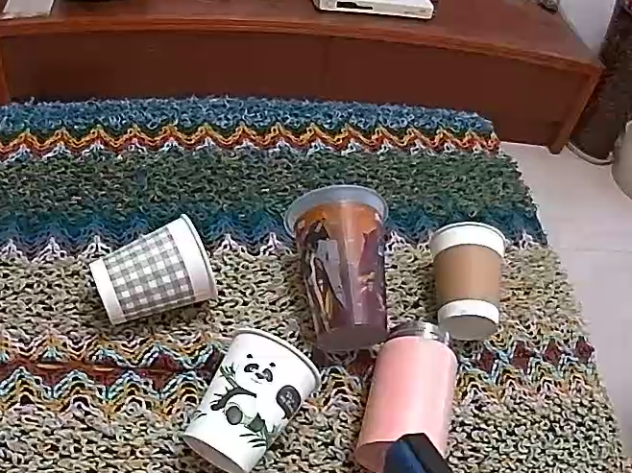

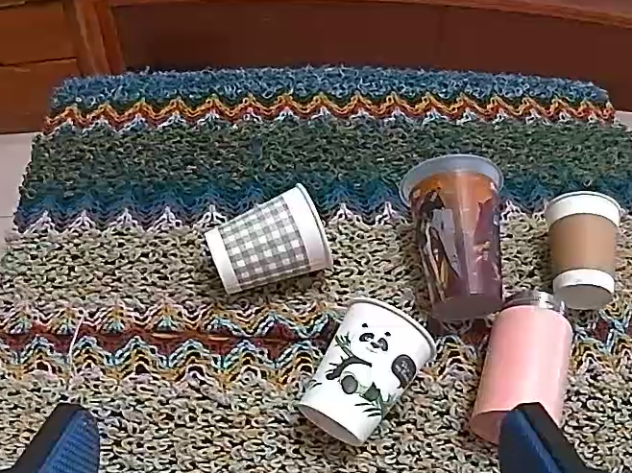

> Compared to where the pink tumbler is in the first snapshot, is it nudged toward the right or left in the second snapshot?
right
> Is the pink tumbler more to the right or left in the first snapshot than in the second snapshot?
left
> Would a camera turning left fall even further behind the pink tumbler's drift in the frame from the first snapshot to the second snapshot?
yes
